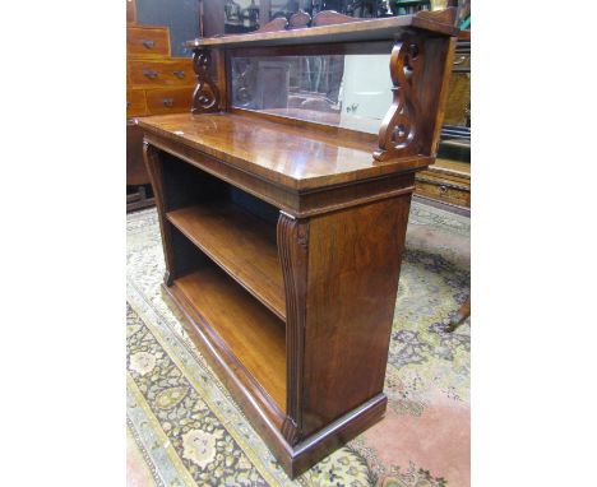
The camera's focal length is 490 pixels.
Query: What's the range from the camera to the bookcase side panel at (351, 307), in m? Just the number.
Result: 1.393
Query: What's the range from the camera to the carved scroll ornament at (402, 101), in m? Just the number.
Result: 1.196
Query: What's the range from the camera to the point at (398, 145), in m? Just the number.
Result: 1.244
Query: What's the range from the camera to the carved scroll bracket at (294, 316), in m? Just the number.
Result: 1.305
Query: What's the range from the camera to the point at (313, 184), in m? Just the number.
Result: 1.108
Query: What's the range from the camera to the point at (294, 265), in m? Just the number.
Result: 1.211
